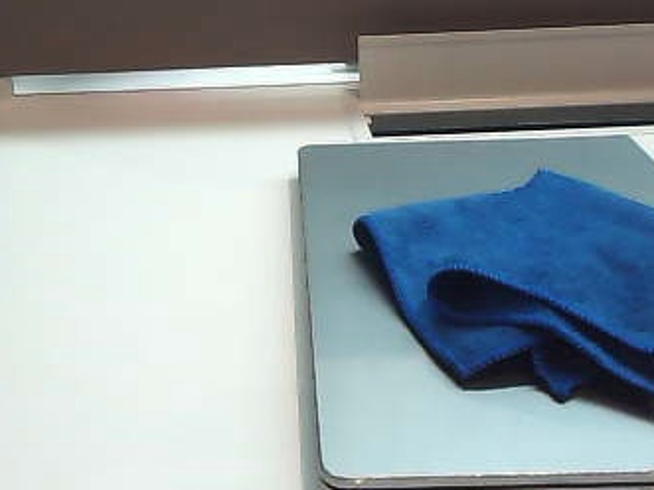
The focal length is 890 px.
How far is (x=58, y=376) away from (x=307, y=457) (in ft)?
0.423

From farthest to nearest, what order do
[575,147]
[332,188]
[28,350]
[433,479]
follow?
[575,147]
[332,188]
[28,350]
[433,479]

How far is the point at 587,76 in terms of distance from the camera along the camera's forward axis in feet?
2.532

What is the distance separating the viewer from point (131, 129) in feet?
2.314

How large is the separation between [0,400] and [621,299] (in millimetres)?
275

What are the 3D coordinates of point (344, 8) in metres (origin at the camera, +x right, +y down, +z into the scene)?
(0.015, -0.201, 0.754)

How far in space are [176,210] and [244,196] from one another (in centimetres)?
4.6

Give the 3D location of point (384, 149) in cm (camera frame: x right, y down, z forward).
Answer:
(3.9, -6.5, 60.5)

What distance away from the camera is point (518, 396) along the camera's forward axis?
37.0cm

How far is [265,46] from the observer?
767 mm

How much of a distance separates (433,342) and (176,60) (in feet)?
1.518

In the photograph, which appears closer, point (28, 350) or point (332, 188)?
point (28, 350)

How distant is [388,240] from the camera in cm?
44.7

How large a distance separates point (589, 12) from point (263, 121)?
0.299 metres

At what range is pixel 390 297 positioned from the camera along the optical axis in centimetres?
43.8

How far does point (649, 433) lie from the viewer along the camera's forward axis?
13.81 inches

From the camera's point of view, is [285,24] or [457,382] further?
[285,24]

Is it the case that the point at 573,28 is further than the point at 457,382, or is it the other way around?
the point at 573,28

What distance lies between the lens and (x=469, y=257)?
411 millimetres

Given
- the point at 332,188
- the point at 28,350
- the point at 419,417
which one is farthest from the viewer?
the point at 332,188

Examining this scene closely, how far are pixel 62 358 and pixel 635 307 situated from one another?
262 millimetres

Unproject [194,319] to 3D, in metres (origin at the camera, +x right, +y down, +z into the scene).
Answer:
(-0.068, 0.038, 0.459)

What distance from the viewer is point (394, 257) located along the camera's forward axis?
0.439 metres
